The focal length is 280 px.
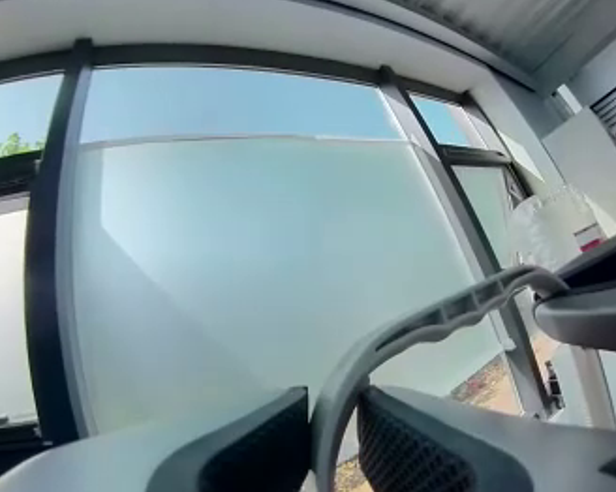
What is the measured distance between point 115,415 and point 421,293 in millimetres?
1130

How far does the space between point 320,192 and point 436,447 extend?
3.640 feet

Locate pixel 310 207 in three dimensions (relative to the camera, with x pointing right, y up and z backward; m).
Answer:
(0.010, 0.149, -1.089)

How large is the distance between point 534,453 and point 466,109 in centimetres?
266.1

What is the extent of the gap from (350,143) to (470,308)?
1.323 meters

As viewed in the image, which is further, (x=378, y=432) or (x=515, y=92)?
(x=515, y=92)

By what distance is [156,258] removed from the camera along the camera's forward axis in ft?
2.682

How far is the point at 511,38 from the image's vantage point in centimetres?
184.1

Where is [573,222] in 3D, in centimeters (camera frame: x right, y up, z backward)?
(76.4, 7.0, -62.7)

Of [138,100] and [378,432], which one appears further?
[138,100]

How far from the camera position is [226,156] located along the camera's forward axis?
104.8 centimetres

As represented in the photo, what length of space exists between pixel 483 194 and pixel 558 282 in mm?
1766

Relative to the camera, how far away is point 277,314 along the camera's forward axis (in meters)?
0.878

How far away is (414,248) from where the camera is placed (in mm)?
1194

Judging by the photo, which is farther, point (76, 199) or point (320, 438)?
point (76, 199)

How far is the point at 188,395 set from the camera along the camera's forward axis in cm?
70.0

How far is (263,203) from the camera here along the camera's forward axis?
1.022 metres

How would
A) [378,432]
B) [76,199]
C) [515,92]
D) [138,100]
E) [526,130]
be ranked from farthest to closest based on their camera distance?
[515,92] > [526,130] > [138,100] > [76,199] > [378,432]

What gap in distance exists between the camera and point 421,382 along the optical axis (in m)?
0.953

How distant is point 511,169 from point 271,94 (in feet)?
5.859

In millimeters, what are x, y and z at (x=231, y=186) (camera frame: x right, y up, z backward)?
(-276, 214, -1004)

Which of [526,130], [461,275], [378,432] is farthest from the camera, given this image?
[526,130]

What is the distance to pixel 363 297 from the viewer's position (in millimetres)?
1009
